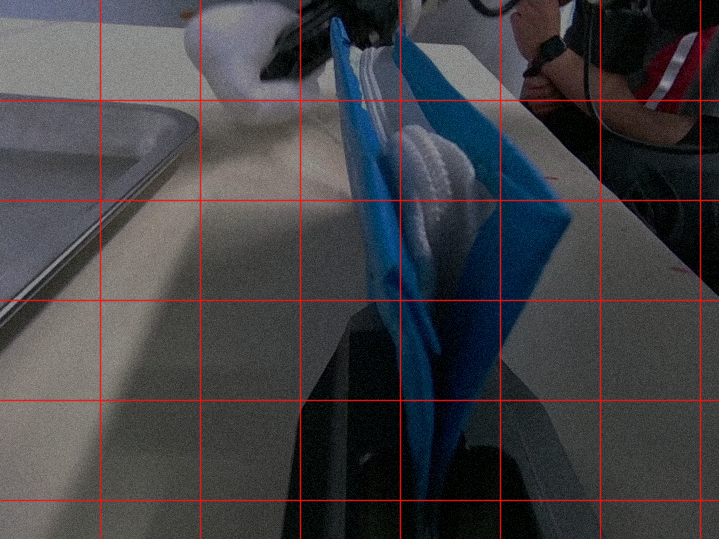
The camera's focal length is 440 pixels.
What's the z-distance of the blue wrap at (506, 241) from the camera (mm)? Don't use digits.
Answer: fifty-eight millimetres
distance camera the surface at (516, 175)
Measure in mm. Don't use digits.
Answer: sixty-one millimetres
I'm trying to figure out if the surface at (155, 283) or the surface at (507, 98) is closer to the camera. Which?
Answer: the surface at (155, 283)
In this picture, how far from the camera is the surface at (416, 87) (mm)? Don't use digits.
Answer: one hundred thirteen millimetres
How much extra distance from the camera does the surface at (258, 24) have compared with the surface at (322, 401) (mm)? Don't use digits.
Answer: one hundred sixty-six millimetres
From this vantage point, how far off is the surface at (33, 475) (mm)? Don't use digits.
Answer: one hundred nine millimetres
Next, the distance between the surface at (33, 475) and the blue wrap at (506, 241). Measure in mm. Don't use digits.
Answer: one hundred twenty-six millimetres
